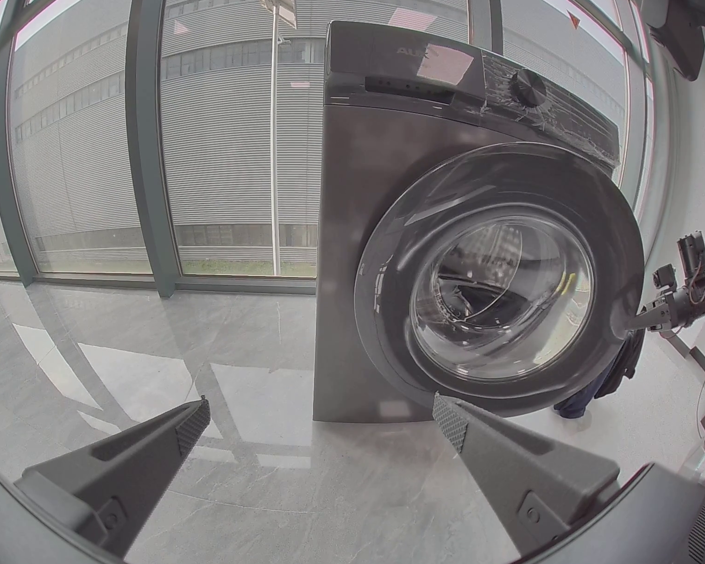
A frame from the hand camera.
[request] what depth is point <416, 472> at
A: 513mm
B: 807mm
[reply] A
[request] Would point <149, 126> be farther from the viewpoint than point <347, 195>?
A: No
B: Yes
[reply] B
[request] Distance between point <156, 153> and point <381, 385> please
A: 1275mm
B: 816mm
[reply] A
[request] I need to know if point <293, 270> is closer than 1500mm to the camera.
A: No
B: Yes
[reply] B
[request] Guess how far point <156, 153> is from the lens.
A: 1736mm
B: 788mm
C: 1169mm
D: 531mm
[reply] B
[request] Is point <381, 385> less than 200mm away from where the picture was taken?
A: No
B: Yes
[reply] A
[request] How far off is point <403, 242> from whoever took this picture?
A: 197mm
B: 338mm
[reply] B
